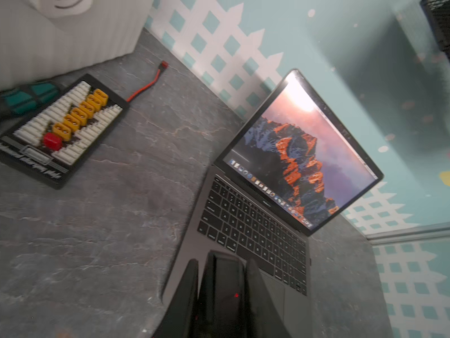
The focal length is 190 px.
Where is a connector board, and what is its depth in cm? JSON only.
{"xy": [47, 146], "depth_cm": 20.4}
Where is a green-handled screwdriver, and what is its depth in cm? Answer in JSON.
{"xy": [26, 97], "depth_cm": 20.4}
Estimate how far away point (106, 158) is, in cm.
25.3
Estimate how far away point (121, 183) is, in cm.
25.2
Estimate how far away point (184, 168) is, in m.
0.323
